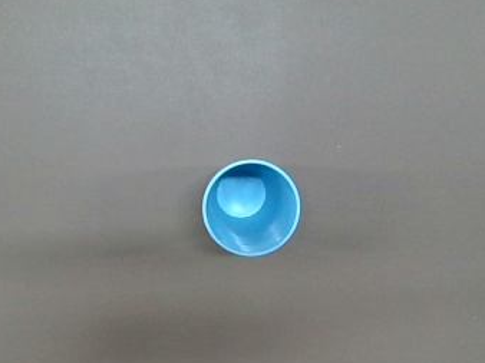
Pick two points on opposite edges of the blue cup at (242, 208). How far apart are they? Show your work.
Actual span ≈ 9.0 cm
Endpoints: (203, 208), (299, 208)
Span in the image = 299 - 203 = 96 px
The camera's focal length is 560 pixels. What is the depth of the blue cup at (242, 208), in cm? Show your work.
Depth = focal length · actual span / span in the image = 560 · 9.0 / 96 = 52.5 cm
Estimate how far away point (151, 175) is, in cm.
53.6
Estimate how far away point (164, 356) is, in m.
0.575
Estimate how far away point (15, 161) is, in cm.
52.9
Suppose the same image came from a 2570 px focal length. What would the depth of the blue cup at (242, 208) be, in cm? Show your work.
Depth = focal length · actual span / span in the image = 2570 · 9.0 / 96 = 240.9 cm
